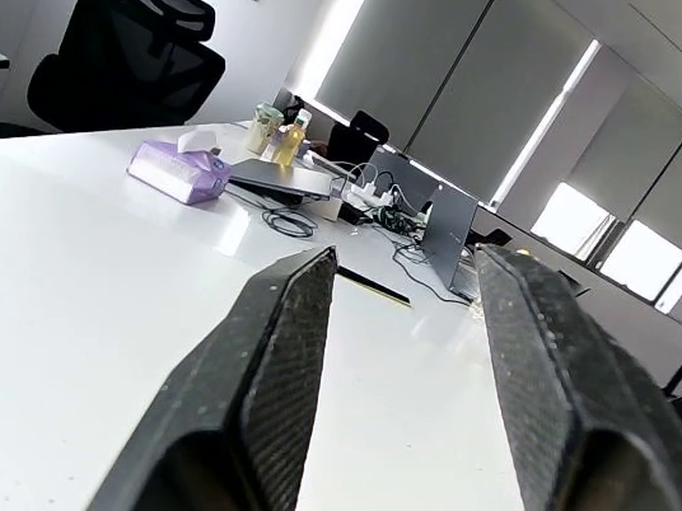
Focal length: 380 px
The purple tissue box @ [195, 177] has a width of 6.8 cm.
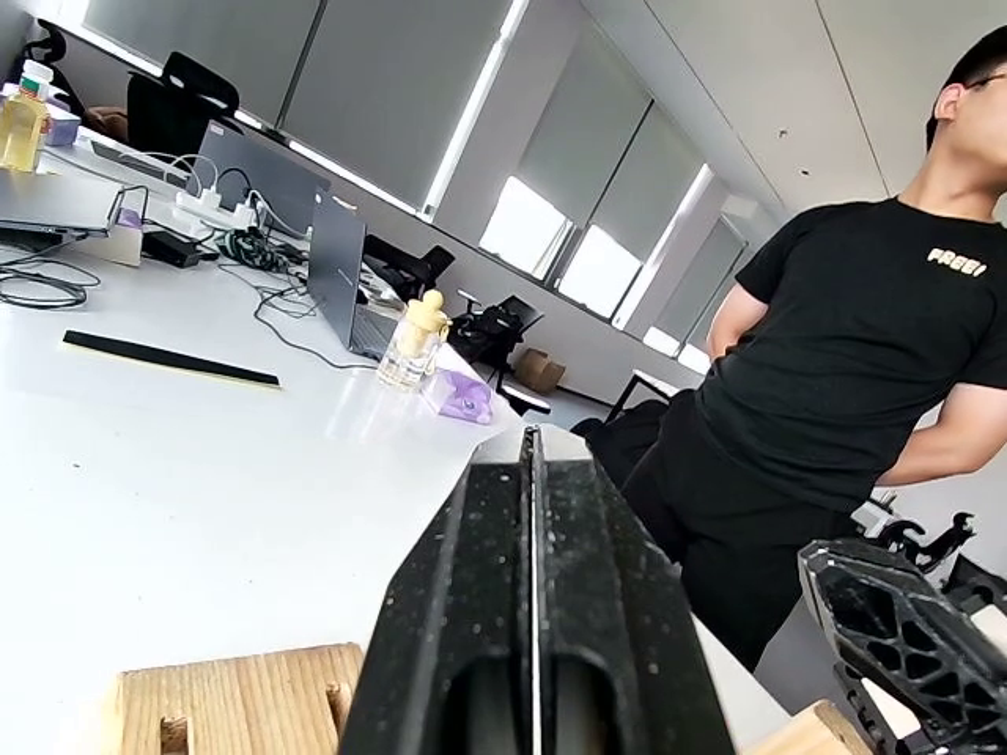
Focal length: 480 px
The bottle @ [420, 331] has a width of 7.9 cm.
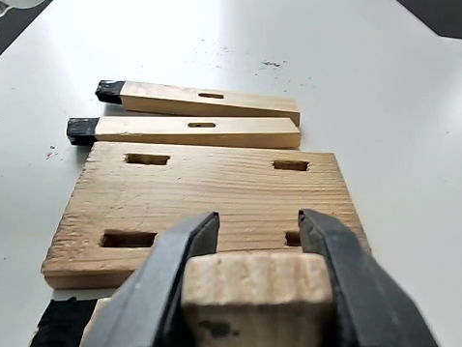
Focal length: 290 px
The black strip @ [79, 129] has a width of 2.6 cm.
